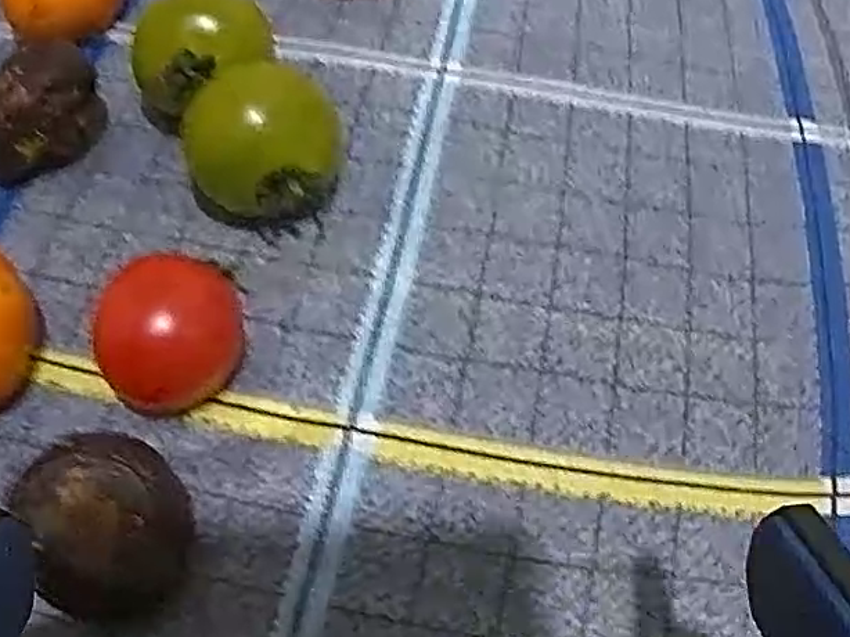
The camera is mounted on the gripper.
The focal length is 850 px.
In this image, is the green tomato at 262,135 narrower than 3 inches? Yep.
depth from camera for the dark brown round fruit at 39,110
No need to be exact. Maybe 8 inches.
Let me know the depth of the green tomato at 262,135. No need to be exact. The camera is 7 inches from the green tomato at 262,135.
